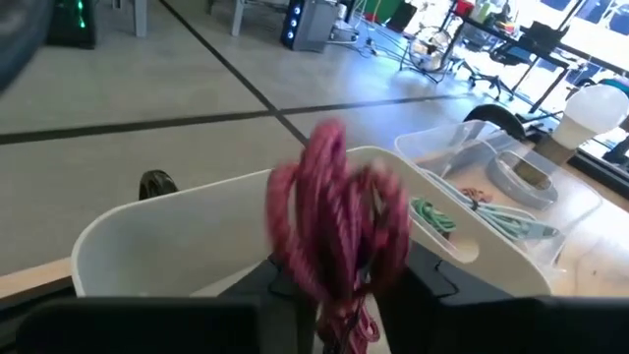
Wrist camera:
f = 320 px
- Getting the white bulb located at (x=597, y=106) to the white bin located at (x=173, y=241) means moving it which way on screen, right or left?
- Left.
- The white bin located at (x=173, y=241) stays put; to reach it, must the white bulb move farther from the camera or closer to it?
- Closer.
- If the goal is to widen the gap to the white bulb, should the gripper travel up or down in the image?
- Down.
- Tell me whether the white bin located at (x=173, y=241) needs to go down or up in the image to reach the white bulb.
- Up.
